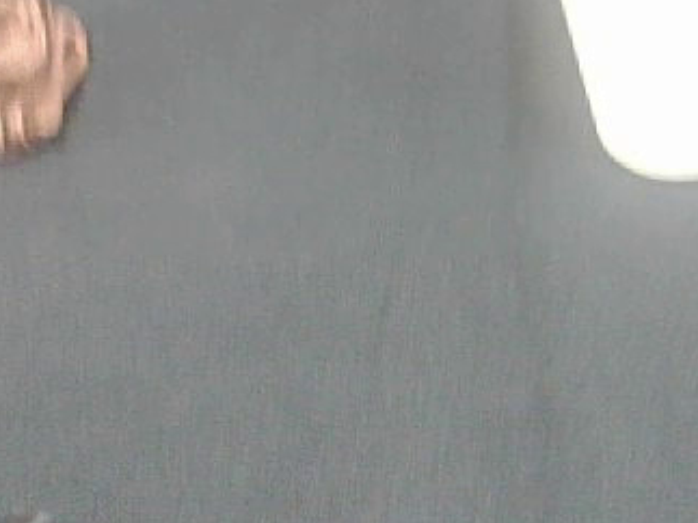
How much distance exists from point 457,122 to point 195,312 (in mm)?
146

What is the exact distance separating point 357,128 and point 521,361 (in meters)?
0.14

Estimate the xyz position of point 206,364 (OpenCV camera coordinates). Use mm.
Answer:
(-53, 38, 403)

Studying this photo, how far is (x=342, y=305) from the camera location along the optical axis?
417 mm

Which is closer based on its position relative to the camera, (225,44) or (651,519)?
(651,519)

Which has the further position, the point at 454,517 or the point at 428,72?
the point at 428,72

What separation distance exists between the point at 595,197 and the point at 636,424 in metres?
0.11

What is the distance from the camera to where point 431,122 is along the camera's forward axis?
477 millimetres

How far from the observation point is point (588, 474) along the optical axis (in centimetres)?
36.5

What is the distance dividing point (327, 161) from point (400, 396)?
4.79 inches

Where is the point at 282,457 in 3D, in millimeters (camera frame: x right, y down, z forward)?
(-23, 68, 377)

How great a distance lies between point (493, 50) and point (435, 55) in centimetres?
2.7

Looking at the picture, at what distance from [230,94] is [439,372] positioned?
175 mm

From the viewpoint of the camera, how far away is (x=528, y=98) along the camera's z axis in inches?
19.03

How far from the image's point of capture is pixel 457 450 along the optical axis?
1.226ft

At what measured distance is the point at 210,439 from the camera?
383 millimetres

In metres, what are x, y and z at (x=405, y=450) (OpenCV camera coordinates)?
(0.020, 0.066, 0.375)

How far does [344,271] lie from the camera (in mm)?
427

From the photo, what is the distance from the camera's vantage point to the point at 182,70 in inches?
19.81

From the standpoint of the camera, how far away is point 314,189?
1.493ft
